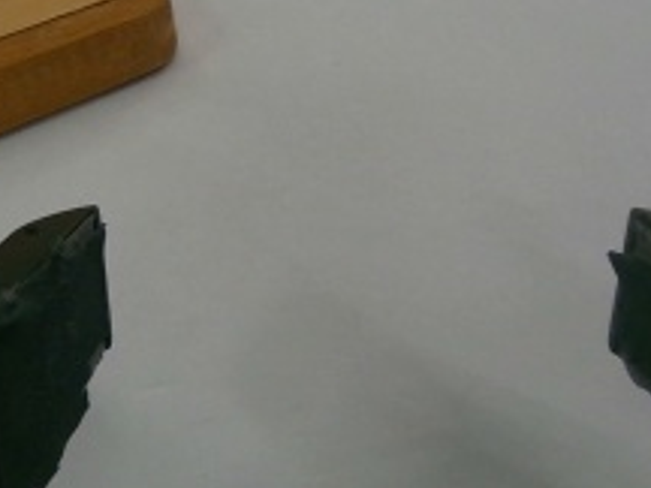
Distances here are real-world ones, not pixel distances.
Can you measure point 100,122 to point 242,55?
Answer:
A straight line from point 100,122 to point 242,55 would be 1.7 inches long.
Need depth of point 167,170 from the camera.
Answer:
The distance between the lens and point 167,170 is 6.2 inches.
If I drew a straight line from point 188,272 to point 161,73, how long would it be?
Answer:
The direct distance between point 188,272 and point 161,73 works out to 2.4 inches.
